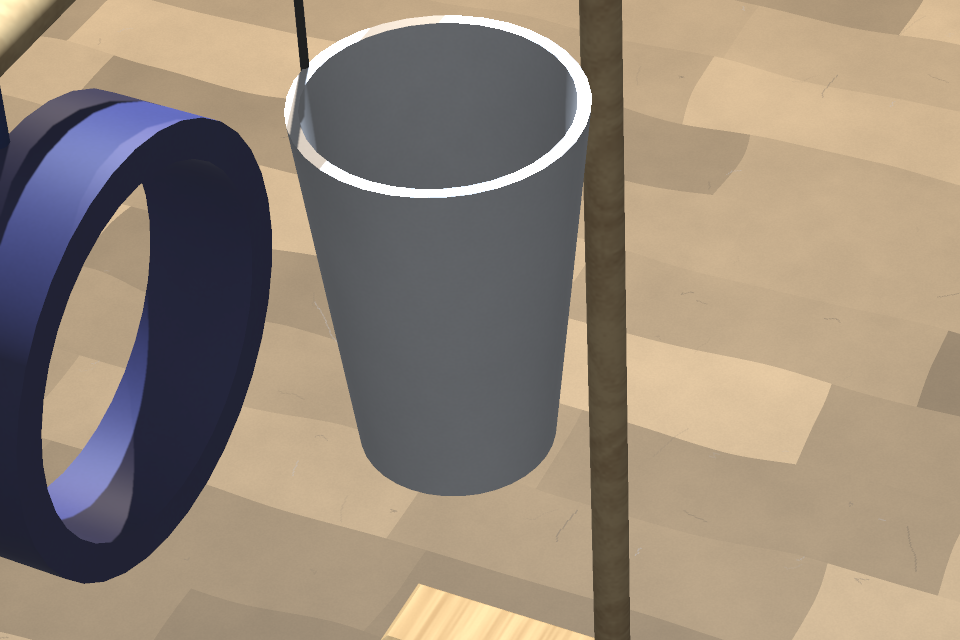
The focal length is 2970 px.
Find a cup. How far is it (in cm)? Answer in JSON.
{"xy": [446, 260], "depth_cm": 63.0}
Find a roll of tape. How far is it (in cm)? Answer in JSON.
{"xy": [177, 334], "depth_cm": 60.8}
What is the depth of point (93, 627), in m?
1.04
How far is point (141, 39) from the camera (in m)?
1.31
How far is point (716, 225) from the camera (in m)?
1.19
